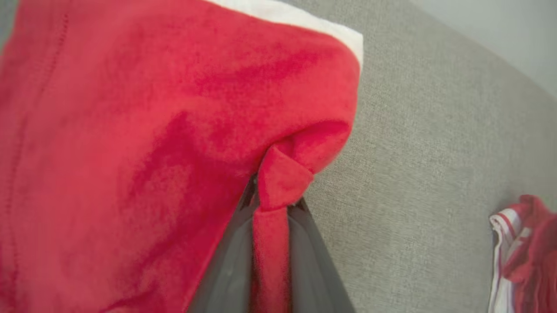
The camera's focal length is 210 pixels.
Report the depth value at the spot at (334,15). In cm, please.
20.3

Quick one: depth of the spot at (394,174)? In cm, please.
18.2

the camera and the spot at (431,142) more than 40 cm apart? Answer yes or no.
no

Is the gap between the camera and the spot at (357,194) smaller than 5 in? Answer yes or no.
no

